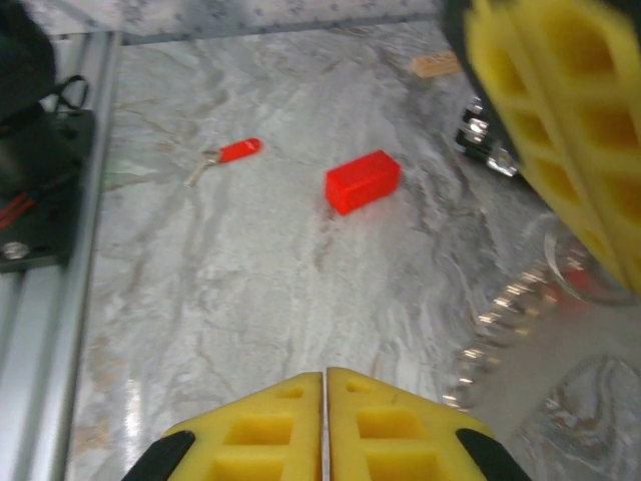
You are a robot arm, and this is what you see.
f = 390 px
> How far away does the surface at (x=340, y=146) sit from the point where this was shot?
Seen from the camera, the surface at (x=340, y=146) lies at a depth of 39.5 centimetres.
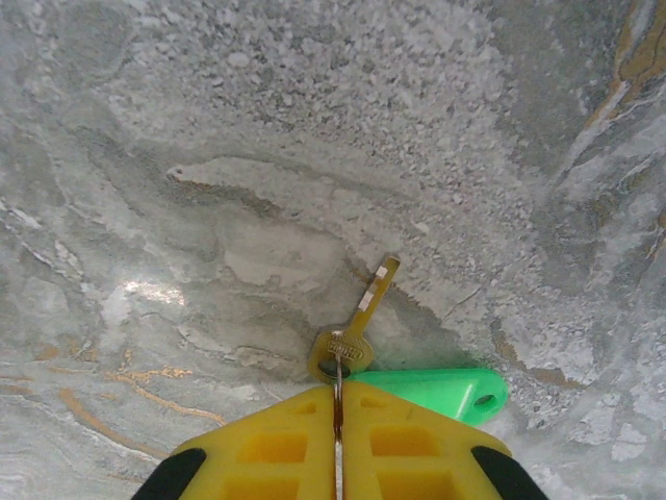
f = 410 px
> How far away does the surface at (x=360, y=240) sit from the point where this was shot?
Seen from the camera, the surface at (x=360, y=240) lies at a depth of 8.7 centimetres.
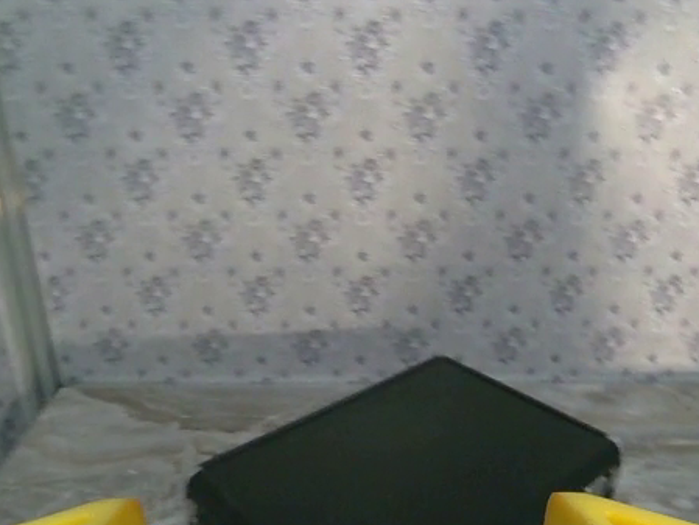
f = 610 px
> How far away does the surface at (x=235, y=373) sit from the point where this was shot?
Seen from the camera, the surface at (x=235, y=373) lies at a depth of 71.6 centimetres.
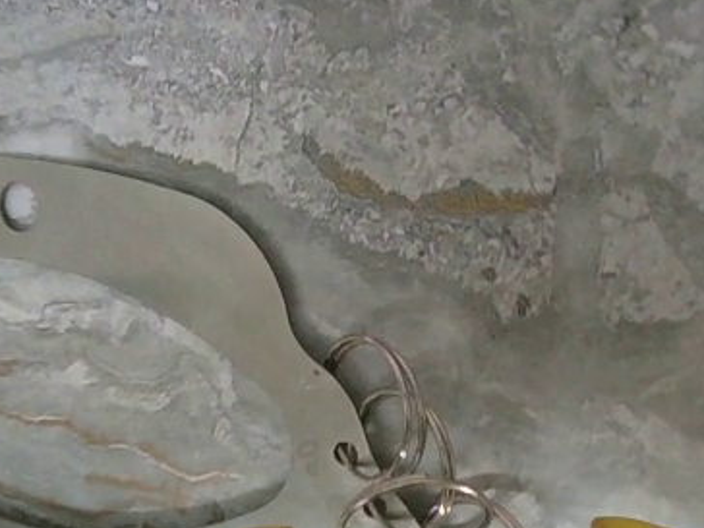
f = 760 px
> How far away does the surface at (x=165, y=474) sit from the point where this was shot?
Seen from the camera, the surface at (x=165, y=474) lies at a depth of 14.3 centimetres.
